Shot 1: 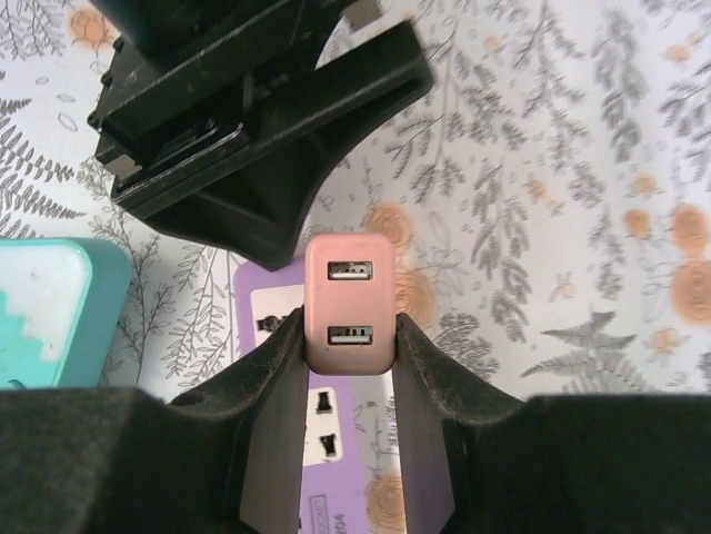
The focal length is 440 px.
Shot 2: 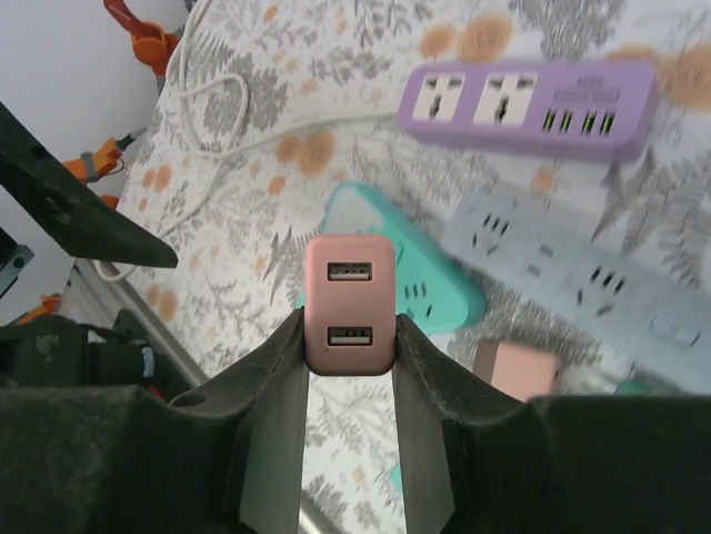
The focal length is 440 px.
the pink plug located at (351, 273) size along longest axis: 3.9 centimeters
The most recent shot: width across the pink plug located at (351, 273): 2.5 centimeters
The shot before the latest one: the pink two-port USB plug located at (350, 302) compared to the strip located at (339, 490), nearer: the pink two-port USB plug
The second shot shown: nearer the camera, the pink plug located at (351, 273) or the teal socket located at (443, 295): the pink plug
